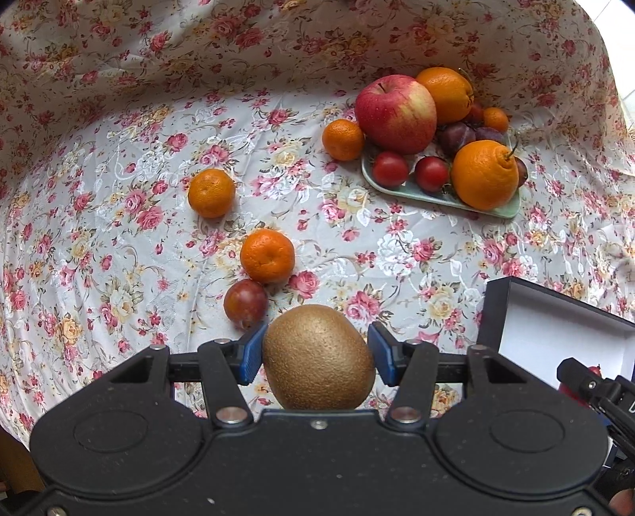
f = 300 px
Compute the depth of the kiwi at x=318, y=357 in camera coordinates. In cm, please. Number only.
11

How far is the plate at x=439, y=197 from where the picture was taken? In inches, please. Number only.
11

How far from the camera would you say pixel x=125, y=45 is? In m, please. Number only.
0.22

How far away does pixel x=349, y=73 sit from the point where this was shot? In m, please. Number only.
0.29

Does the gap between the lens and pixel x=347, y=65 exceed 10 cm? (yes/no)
Yes.

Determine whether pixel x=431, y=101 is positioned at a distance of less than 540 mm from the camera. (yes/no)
Yes.

